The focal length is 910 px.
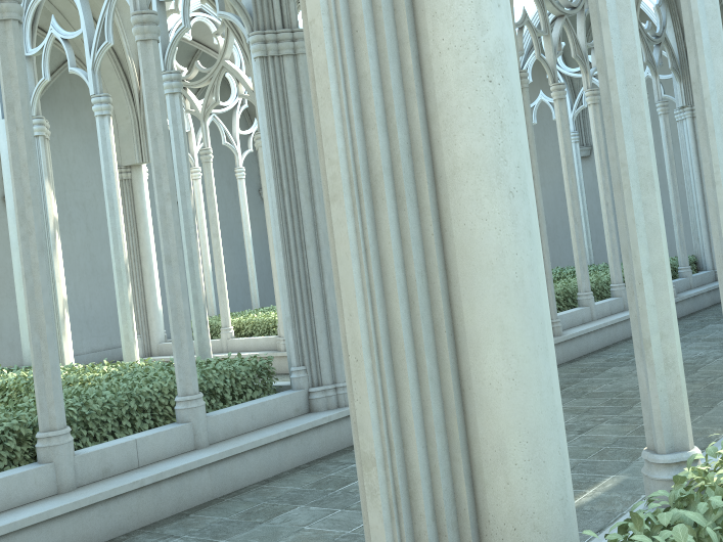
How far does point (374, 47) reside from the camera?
2318 mm

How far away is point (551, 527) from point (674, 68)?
17766 mm

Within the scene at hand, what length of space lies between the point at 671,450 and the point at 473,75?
2219 mm

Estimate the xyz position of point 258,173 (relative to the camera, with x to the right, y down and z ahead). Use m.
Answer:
(-3.02, -2.86, 26.52)

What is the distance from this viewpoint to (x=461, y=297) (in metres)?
2.33

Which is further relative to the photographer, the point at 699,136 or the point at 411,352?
the point at 699,136

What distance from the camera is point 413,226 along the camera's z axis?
7.65ft

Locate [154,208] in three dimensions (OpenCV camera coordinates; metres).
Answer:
(-5.32, -1.63, 23.51)

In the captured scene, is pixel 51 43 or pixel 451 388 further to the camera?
pixel 51 43

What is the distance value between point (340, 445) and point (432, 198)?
6.55 metres

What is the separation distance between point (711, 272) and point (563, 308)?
6071mm

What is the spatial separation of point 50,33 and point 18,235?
5.43 metres

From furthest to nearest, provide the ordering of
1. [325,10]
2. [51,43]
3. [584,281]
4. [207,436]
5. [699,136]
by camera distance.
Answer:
[584,281]
[51,43]
[207,436]
[699,136]
[325,10]

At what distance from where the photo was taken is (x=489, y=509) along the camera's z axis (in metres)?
2.34

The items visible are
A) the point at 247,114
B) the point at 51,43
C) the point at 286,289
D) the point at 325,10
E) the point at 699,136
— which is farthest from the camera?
the point at 247,114

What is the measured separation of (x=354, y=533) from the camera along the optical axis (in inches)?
236

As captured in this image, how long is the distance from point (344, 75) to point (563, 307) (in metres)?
12.4

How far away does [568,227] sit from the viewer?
25845 mm

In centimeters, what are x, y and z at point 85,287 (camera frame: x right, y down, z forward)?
(-652, 39, 2173)

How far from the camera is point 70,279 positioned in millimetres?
21432

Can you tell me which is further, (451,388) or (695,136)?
(695,136)

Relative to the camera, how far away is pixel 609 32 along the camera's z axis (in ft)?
12.4

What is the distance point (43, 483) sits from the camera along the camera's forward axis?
21.6 ft
